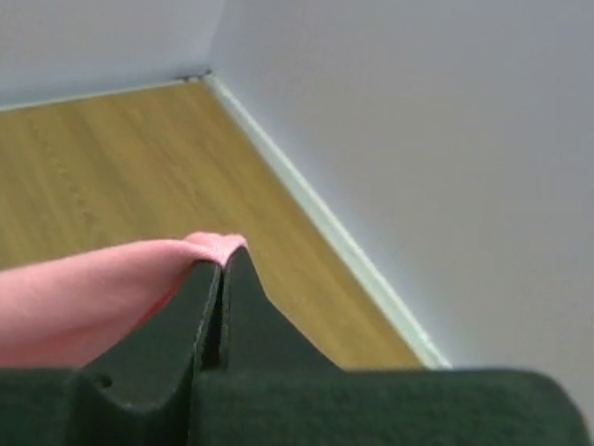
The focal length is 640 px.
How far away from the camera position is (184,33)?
106.4 centimetres

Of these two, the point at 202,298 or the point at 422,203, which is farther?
the point at 422,203

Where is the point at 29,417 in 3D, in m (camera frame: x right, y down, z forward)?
(-0.014, 0.010, 0.033)

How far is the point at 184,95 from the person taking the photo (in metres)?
1.051

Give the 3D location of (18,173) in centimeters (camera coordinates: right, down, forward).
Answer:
(-37.5, -6.7, 82.8)

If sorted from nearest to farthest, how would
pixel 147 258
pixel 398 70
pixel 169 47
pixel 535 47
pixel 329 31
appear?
pixel 147 258 < pixel 535 47 < pixel 398 70 < pixel 329 31 < pixel 169 47

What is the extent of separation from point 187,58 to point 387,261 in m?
0.509

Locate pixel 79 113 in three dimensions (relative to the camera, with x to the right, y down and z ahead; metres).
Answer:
(-0.330, -0.166, 0.936)

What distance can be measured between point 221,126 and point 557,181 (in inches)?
21.06

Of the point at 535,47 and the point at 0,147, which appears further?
the point at 0,147

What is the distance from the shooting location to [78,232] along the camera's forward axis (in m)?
0.804

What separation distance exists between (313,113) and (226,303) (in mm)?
886

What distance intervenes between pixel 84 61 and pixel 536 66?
0.666 m

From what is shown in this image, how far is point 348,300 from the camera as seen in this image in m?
0.897

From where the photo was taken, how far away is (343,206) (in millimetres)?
975

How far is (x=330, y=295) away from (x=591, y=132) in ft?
1.289

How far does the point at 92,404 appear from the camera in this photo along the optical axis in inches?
1.59

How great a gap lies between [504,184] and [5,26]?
0.687 m

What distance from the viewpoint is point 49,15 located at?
2.845 ft

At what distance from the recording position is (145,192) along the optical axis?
88.6cm

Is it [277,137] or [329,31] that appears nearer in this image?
[329,31]

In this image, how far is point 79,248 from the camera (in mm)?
789

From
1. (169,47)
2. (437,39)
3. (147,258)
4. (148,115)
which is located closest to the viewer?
(147,258)
